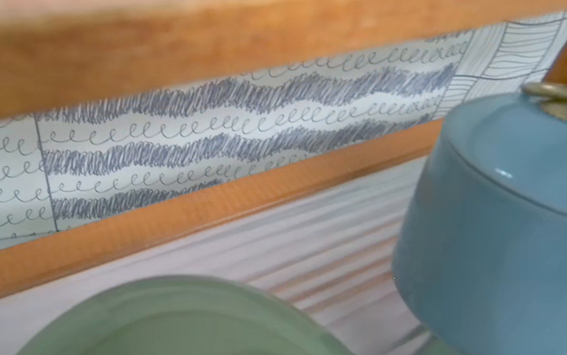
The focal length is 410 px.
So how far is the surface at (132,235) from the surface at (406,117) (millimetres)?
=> Around 367 millimetres
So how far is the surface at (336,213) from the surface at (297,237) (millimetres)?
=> Around 31 millimetres
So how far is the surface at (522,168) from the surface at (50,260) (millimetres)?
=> Around 178 millimetres
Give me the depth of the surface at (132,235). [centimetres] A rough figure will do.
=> Around 19 centimetres
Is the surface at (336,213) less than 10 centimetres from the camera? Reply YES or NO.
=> NO
